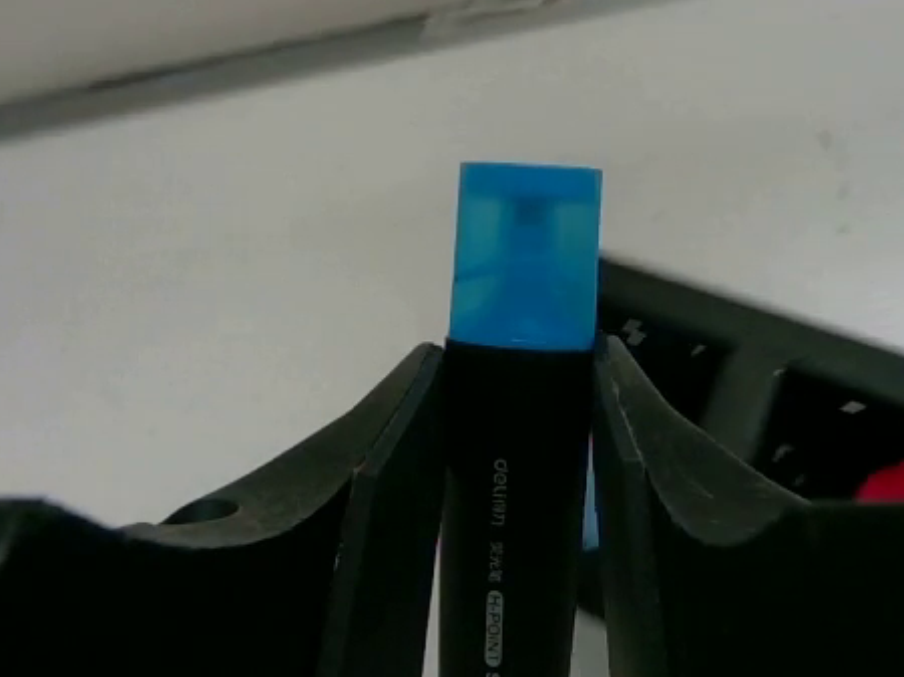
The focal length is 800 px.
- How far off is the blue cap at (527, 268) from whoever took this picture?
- 14 centimeters.
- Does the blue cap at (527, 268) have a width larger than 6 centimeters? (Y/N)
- N.
